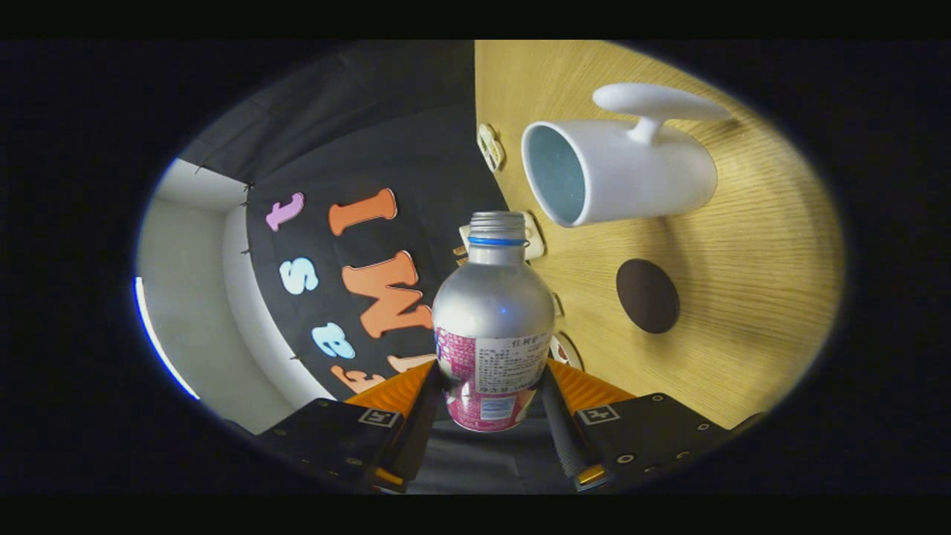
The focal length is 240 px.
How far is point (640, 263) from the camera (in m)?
0.23
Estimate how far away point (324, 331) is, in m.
0.84
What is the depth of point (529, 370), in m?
0.11
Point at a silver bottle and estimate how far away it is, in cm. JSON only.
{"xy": [493, 309], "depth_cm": 9.8}
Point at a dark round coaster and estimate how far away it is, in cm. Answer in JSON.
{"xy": [645, 287], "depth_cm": 23.6}
